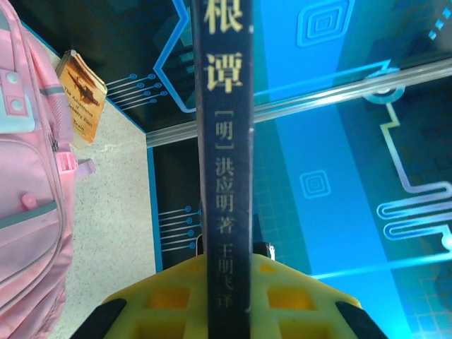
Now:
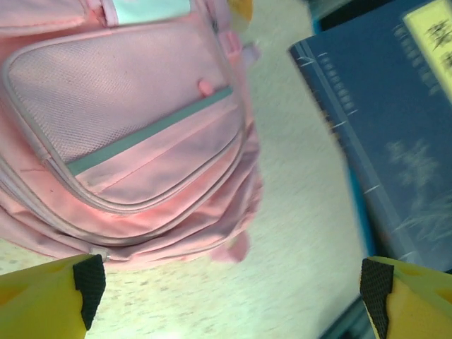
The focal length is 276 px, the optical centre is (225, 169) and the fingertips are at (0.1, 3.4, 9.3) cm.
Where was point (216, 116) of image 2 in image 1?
[32, 229]
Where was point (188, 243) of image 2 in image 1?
out of view
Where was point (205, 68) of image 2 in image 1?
[34, 183]
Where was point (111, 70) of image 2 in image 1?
out of view
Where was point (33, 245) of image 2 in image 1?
out of view
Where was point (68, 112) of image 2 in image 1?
out of view
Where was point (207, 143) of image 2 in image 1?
[15, 256]
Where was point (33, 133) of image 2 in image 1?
out of view
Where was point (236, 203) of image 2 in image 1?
[29, 323]
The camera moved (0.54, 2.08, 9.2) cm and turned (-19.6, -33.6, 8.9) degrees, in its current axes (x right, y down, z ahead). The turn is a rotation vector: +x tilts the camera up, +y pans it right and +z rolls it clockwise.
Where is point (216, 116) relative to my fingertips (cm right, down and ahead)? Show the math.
Same point in image 1: (32, 229)
Lens distortion: small, but there's too little parallax to triangulate reliably
Depth ≈ 30.3 cm
Right of the camera = (x − centre x) × depth ÷ focal length = (216 − 225) × 30.3 ÷ 276 = -1.0 cm
Down from the camera = (y − centre y) × depth ÷ focal length = (116 − 169) × 30.3 ÷ 276 = -5.8 cm
Offset = (right, down, depth) − fingertips = (-1.0, -5.8, 30.3) − (0.1, 3.4, 9.3) = (-1.1, -9.2, 21.0) cm
Would the fingertips close on that exact spot? no
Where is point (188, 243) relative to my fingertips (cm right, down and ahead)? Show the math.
Same point in image 1: out of view, so can't triangulate
Depth ≈ 24.0 cm
Right of the camera = (x − centre x) × depth ÷ focal length = (188 − 225) × 24.0 ÷ 276 = -3.2 cm
Down from the camera = (y − centre y) × depth ÷ focal length = (243 − 169) × 24.0 ÷ 276 = 6.4 cm
Offset = (right, down, depth) − fingertips = (-3.2, 6.4, 24.0) − (0.1, 3.4, 9.3) = (-3.3, 3.0, 14.7) cm
Would the fingertips close on that exact spot? no
